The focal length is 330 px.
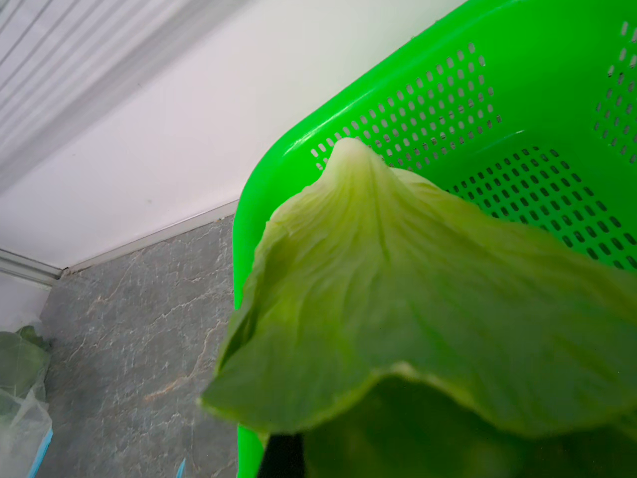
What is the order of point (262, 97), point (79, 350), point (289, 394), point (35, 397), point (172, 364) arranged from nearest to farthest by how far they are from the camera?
point (289, 394) < point (262, 97) < point (172, 364) < point (35, 397) < point (79, 350)

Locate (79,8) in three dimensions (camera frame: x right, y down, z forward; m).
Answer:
(-0.188, -0.168, 0.244)

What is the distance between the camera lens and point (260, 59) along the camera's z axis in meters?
0.269

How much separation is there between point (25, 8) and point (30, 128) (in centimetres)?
15.0

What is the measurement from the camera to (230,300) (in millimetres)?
363

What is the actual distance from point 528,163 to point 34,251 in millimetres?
794

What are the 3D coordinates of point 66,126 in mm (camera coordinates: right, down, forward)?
(-276, -115, 347)

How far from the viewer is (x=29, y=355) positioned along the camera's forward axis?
493 mm

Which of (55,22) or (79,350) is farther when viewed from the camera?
(79,350)

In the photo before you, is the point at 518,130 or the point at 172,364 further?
the point at 172,364

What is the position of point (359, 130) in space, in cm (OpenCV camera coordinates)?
(3.0, -7.5, 24.5)

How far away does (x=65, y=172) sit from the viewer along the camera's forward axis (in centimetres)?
41.4

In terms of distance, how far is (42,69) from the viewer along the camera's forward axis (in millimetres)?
289

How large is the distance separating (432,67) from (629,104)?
0.362 feet

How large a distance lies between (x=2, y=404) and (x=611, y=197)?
0.679 meters

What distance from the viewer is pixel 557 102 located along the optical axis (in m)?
0.225

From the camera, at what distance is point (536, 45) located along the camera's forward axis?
0.207 metres

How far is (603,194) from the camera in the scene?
0.215 metres

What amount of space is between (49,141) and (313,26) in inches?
13.13

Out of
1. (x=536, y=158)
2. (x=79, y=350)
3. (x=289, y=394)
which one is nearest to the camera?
(x=289, y=394)

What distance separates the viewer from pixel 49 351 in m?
0.545

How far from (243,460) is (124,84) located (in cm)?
30.7

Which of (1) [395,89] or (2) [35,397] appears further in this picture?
(2) [35,397]
